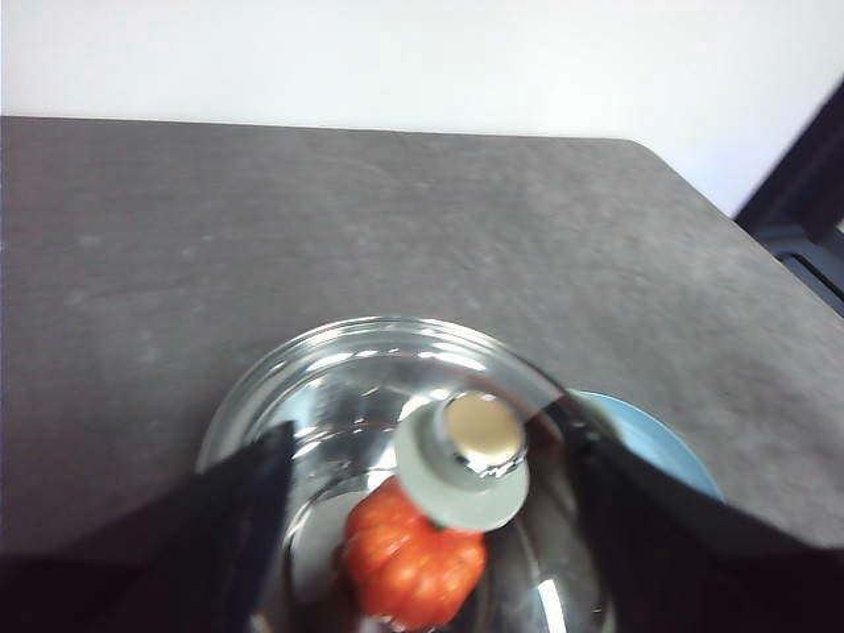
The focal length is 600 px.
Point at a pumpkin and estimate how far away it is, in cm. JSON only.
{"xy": [410, 566], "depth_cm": 31.0}
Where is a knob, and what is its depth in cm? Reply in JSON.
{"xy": [464, 462], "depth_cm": 25.8}
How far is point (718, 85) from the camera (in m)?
1.108
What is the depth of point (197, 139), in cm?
69.5
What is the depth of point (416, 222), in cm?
72.1
